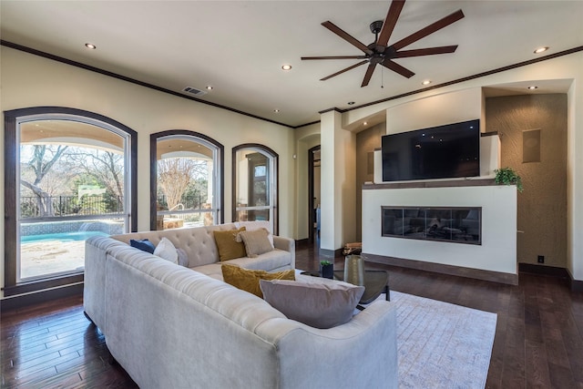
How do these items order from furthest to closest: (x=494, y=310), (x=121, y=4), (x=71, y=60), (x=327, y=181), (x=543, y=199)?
(x=327, y=181) → (x=543, y=199) → (x=71, y=60) → (x=494, y=310) → (x=121, y=4)

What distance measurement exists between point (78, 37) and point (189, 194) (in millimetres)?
2745

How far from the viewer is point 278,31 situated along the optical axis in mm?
3012

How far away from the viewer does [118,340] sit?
6.30 feet

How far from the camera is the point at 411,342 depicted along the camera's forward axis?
238 centimetres

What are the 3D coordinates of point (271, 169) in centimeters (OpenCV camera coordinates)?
(-48, -60, 664)

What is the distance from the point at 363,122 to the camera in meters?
5.90

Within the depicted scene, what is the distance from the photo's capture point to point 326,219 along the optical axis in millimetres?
5809

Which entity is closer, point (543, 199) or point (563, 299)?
point (563, 299)

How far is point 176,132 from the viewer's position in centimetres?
474

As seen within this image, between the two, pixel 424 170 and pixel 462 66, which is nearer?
pixel 462 66

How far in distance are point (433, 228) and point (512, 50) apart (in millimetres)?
2718

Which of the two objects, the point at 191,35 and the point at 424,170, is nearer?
the point at 191,35

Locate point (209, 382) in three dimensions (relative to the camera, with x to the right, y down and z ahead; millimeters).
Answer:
(-340, 774, 1127)

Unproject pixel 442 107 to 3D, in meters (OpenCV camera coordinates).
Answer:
(2.56, -1.49, 4.64)

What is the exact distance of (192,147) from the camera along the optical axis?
5.18 meters

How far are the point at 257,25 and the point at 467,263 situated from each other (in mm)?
4457

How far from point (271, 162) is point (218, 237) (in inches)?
134

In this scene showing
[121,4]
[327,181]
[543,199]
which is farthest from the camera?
[327,181]

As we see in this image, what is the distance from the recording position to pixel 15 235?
3.24m

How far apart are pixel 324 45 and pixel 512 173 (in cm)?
318

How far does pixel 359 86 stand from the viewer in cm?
457

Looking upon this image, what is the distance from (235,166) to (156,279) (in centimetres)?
432
